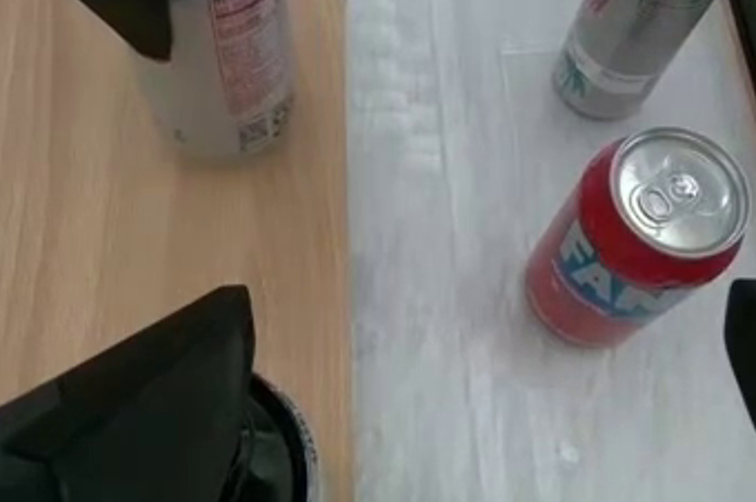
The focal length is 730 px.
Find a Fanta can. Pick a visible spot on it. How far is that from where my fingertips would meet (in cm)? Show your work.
Where the fingertips would meet: pixel (495, 328), depth ≈ 10.9 cm
Fanta can: pixel (634, 238), depth ≈ 26.3 cm
Forward = object depth - fingertip depth = 26.3 - 10.9 = 15.4 cm
Right of the fingertips ≈ 6.6 cm
Down from the fingertips ≈ -0.6 cm
Straight-line distance = √(forward² + right² + down²) = √(15.4² + 6.6² + (-0.6)²) = 16.8 cm
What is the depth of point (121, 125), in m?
0.343
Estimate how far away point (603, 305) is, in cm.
30.1
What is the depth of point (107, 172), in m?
0.333
